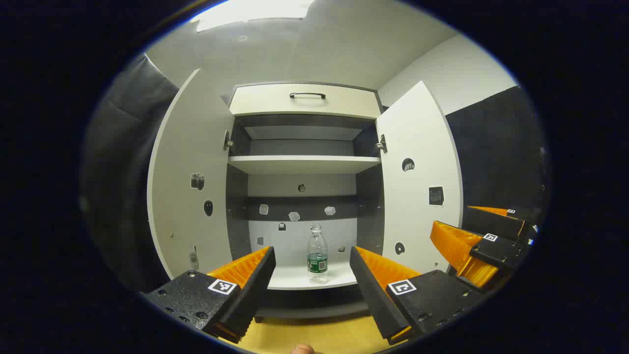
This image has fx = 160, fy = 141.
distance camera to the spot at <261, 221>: 62 cm
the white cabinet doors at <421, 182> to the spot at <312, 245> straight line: 33 cm
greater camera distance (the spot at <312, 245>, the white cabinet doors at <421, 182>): the spot at <312, 245>
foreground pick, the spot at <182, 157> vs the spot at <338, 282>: the spot at <182, 157>
